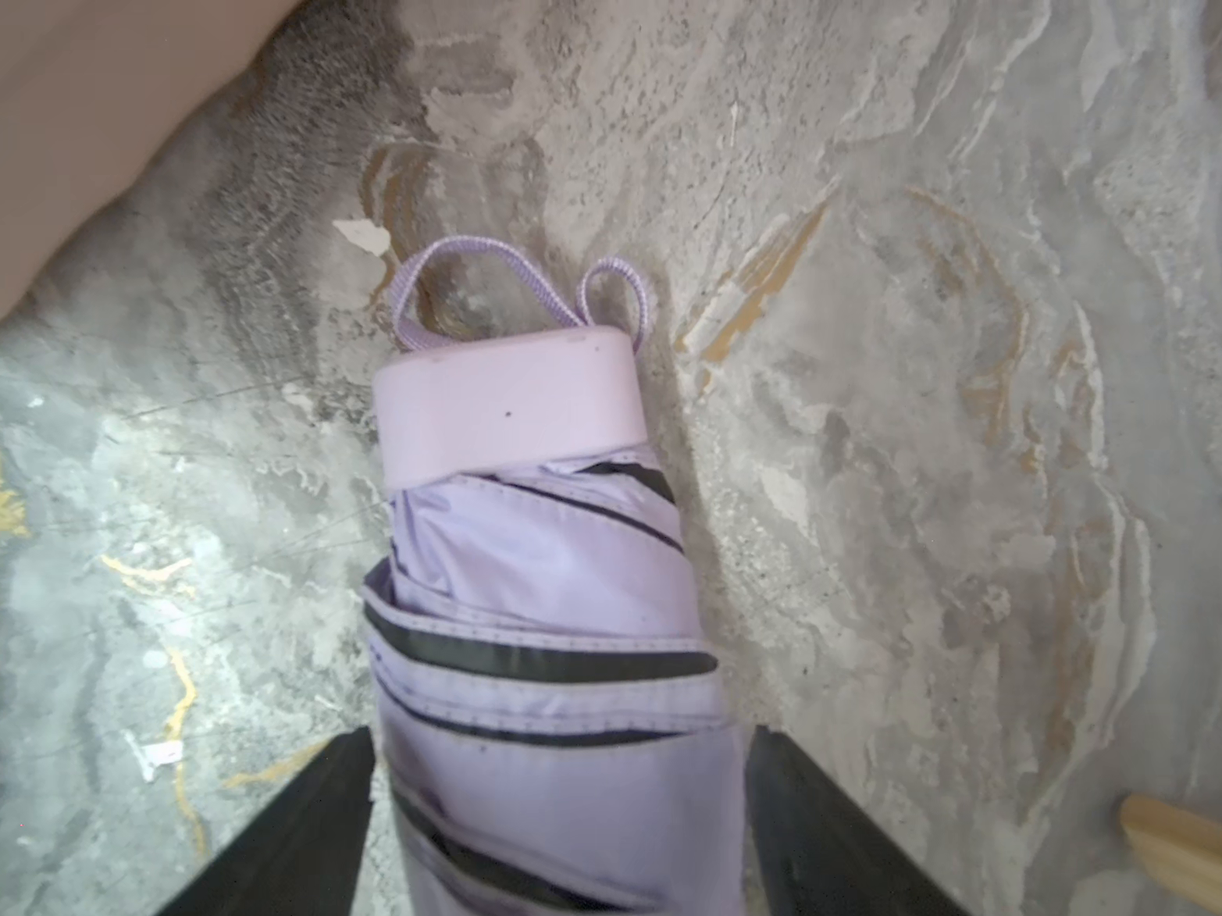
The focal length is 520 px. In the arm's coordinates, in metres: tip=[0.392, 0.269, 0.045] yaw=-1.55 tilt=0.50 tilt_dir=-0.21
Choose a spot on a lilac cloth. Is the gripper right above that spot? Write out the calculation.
Lilac cloth: pixel (543, 618)
Spot straight below the gripper: (553, 691)
Gap right in the image ≈ -0.004 m
Gap up in the image ≈ 0.024 m
Image right, in the arm's axes = (cos(yaw), sin(yaw)) = (cos(-1.55), sin(-1.55)) = (0.021, -1.000)
Image up, in the arm's axes = (-sin(yaw), cos(yaw)) = (1.000, 0.021)
Move = gap right × image right + gap up × image up = -0.004 × (0.021, -1.000) + 0.024 × (1.000, 0.021) = (0.024, 0.005) m
Goal = tip + move = (0.392, 0.269) + (0.024, 0.005) = (0.416, 0.274) m
Length of the move = √(0.024² + 0.005²) = 0.025 m
Lined up (within 0.02 m)? 0.025 ≥ 0.02, so no
